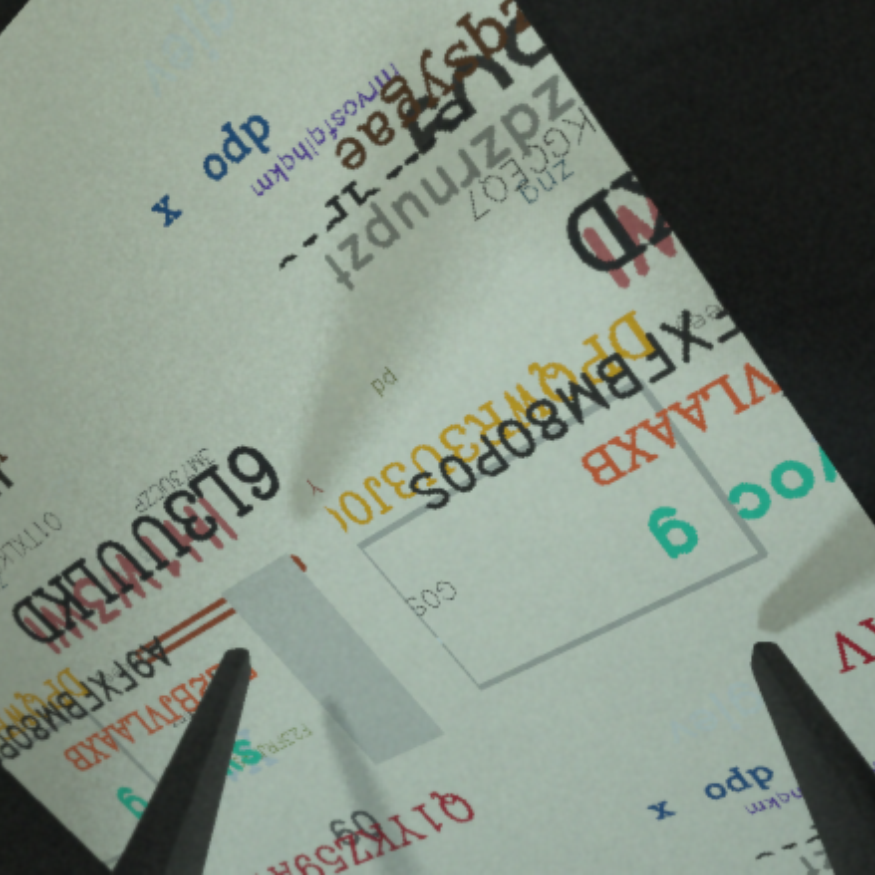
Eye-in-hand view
### Tell me if the sheet of paper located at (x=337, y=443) is further right than the fingers. True or false?
False.

### from the fingertips, is point (x=598, y=387) under 3.3 centimetres away
True or false?
False.

### What's the depth of the sheet of paper in this frame? Reply in plain English.
In this image, the depth of the sheet of paper is roughly 16.7 centimetres.

### For the sheet of paper, give the up-or-down offset from the gripper's boresight in the wrist image. Reply in plain English.
In the eye-in-hand camera, the up/down gap between the gripper's aim and the sheet of paper is 3.2 centimetres up.

